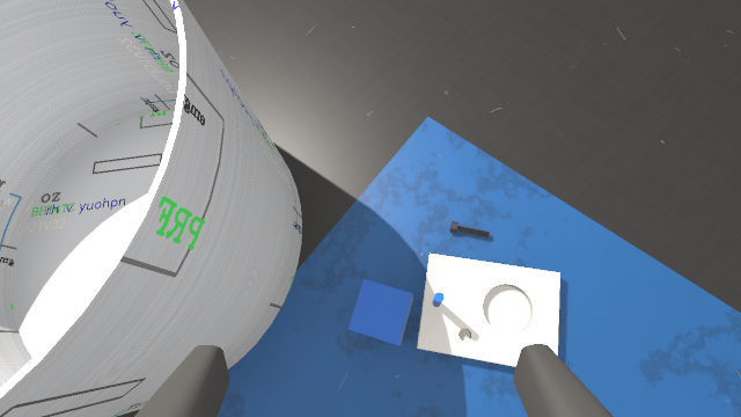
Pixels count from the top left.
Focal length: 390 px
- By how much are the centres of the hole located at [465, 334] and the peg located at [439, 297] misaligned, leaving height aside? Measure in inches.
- 0.9 inches
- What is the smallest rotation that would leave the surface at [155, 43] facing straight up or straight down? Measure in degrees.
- 88°
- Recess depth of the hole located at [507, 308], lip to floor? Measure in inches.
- 0.2 inches
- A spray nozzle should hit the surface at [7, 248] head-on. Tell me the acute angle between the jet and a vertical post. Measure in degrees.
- 88°
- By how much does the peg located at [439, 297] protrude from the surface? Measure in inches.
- 1.2 inches
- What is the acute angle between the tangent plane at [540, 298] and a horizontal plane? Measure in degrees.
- 0°
